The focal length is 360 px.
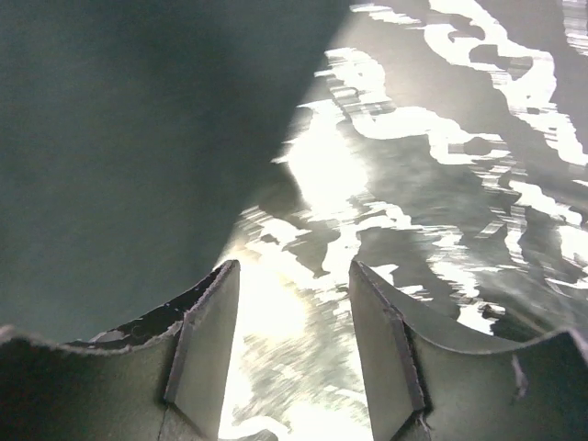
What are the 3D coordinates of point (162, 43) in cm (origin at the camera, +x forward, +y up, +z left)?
(16.0, 8.1, 6.1)

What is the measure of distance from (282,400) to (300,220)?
5.10 inches

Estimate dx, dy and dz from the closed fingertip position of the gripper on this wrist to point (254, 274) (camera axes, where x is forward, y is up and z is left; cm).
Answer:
(6.0, -1.0, 2.3)

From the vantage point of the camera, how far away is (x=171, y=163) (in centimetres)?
17.9

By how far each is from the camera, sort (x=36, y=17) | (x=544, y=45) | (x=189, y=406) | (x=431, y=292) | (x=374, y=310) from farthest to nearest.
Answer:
(x=431, y=292) → (x=544, y=45) → (x=36, y=17) → (x=374, y=310) → (x=189, y=406)

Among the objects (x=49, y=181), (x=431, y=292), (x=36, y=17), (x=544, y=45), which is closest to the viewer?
(x=36, y=17)

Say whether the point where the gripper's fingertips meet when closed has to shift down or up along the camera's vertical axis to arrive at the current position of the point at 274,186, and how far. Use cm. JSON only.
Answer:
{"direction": "up", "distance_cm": 3.9}

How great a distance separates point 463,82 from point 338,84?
0.229ft

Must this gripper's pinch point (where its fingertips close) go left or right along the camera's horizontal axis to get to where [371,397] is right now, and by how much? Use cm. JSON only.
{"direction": "right", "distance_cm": 2.5}

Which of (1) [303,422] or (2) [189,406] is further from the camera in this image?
(1) [303,422]

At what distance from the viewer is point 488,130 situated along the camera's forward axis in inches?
8.06

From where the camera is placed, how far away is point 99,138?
16.9 centimetres

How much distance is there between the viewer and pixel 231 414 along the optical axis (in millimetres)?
241

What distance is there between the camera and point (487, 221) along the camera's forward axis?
226 mm

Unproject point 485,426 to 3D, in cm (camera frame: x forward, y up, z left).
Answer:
(5.1, -2.9, -2.7)

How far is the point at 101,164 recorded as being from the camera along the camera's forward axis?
173 millimetres

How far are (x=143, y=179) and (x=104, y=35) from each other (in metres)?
0.065

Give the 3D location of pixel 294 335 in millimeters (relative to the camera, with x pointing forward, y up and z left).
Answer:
(228, -71, 2)

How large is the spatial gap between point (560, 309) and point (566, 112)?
144 mm

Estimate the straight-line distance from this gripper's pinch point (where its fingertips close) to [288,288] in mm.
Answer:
70

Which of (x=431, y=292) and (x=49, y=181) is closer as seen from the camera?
(x=49, y=181)

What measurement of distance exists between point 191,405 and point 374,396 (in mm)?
55

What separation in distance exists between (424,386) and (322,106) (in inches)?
5.89

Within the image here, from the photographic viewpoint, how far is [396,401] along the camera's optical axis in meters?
0.084

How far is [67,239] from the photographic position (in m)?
0.182

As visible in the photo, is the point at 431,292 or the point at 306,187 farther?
the point at 431,292

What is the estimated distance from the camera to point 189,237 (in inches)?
7.63
